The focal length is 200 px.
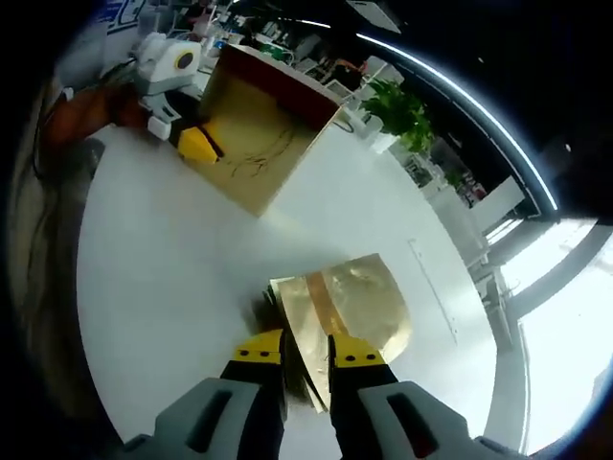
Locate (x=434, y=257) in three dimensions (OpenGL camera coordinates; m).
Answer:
(0.356, -0.064, -0.533)

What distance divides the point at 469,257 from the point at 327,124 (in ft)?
3.563

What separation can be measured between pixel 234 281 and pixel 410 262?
36.9 cm

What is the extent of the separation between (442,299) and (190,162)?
575 millimetres

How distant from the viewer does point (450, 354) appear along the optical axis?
1.047 ft

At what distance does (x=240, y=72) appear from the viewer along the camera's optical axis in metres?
0.123

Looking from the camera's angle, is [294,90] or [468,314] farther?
[468,314]

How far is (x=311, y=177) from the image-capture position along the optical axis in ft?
1.159

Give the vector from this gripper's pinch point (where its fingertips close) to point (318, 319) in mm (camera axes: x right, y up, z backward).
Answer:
(-8, -15, -35)

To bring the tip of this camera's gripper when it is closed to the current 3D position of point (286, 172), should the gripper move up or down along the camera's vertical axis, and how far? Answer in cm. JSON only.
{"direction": "up", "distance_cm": 11.4}

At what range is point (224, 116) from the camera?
15.5 centimetres

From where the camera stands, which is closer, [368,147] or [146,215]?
[146,215]

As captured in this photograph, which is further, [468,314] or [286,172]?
[468,314]

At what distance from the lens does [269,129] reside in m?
0.157

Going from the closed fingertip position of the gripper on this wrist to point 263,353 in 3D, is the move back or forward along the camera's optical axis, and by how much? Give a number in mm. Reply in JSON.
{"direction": "back", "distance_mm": 47}

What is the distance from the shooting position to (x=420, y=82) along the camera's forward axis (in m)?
3.717

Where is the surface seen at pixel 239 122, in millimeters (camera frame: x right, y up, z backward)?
(-68, 104, -157)

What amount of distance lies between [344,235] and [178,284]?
23.9cm

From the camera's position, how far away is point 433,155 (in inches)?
196.87

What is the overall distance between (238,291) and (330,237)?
16.0 cm

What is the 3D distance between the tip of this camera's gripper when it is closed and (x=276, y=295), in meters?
0.050

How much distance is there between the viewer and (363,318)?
0.622 feet

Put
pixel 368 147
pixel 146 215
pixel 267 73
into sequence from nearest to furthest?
pixel 267 73
pixel 146 215
pixel 368 147

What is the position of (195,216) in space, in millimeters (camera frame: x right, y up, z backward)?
(-120, 20, -180)

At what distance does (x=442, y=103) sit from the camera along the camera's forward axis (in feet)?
12.327

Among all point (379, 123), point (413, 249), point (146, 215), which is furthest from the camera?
point (379, 123)

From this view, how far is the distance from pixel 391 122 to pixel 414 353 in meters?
0.760
